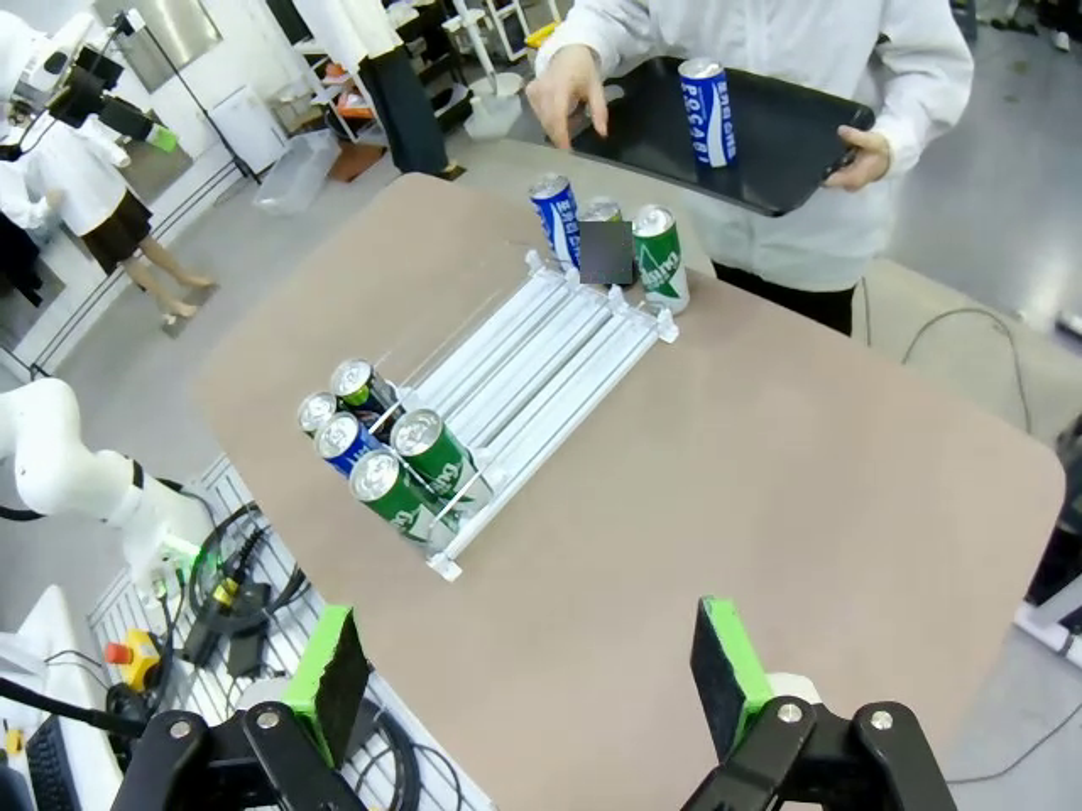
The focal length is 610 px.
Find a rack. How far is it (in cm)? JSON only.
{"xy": [528, 375], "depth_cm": 72.4}
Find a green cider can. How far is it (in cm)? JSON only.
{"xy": [660, 257], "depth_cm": 63.8}
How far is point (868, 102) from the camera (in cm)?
60.4
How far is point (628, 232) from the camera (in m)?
0.692
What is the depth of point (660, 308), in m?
0.706
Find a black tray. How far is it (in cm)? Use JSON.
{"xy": [786, 122], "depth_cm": 58.1}
